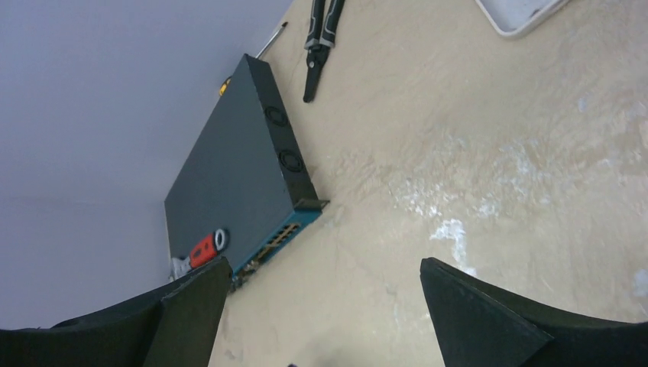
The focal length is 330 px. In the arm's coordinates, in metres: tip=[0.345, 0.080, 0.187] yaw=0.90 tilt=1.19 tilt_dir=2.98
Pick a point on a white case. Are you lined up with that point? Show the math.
White case: pixel (516, 15)
Going straight down, the gripper lands at: (497, 240)
Gap right in the image ~ 0.029 m
Gap up in the image ~ 0.172 m
Image right, in the arm's axes = (cos(yaw), sin(yaw)) = (cos(0.90), sin(0.90)) = (0.622, 0.783)
Image up, in the arm's axes = (-sin(yaw), cos(yaw)) = (-0.783, 0.622)
Move = gap right * image right + gap up * image up = 0.029 * (0.622, 0.783) + 0.172 * (-0.783, 0.622) = (-0.117, 0.130) m
New position = tip + move = (0.345, 0.080) + (-0.117, 0.130) = (0.228, 0.210) m
Length of the move = sqrt((-0.117)**2 + 0.130**2) = 0.175 m
Lined up (within 0.02 m)? 0.175 >= 0.02, so no
